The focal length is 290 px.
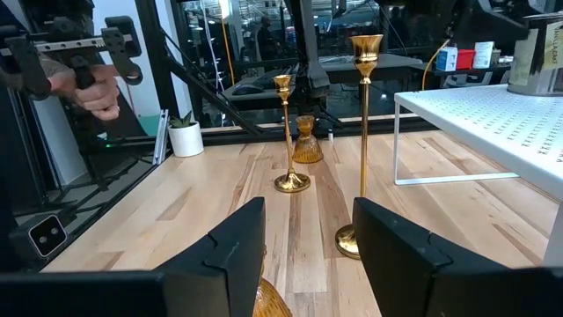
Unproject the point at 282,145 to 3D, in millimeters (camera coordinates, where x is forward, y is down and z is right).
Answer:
(740, -35, -14)

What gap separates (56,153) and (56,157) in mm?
34

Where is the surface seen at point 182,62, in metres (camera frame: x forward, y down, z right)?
(0.747, -0.253, -0.277)

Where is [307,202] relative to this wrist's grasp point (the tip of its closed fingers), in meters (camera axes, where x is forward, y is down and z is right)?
(0.361, 0.053, 0.021)

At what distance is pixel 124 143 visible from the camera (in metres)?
0.80

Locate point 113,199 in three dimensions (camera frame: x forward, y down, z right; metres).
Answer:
(0.538, 0.076, -0.329)

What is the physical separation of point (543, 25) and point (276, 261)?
0.42 meters

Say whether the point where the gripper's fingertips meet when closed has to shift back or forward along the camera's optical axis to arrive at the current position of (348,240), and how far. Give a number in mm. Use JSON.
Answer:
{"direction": "forward", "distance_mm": 250}

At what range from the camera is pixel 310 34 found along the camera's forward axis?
0.66 meters

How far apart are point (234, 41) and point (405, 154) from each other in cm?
312.1

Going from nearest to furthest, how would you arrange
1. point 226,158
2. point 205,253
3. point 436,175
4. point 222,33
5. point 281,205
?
point 205,253 < point 281,205 < point 436,175 < point 226,158 < point 222,33

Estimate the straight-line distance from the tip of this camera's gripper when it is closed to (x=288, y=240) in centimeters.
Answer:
28.9

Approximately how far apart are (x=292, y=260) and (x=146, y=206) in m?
0.30

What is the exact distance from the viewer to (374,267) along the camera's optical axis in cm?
8.7

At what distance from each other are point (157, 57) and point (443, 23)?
2.047ft

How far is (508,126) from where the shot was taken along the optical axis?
0.26 m

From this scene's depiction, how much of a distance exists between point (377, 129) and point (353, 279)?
0.53 m

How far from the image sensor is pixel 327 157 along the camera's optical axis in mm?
640

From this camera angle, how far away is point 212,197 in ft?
1.68

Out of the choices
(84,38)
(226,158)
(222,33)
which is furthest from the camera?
(222,33)

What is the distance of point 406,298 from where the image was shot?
0.07m

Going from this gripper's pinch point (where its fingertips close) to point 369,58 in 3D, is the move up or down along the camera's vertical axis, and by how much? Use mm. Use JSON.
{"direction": "up", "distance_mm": 116}

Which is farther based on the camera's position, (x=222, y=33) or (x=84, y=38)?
(x=222, y=33)

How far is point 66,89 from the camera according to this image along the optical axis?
0.35 m

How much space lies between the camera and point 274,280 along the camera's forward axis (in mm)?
321

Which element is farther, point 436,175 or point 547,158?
point 436,175

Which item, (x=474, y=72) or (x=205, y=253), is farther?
(x=474, y=72)
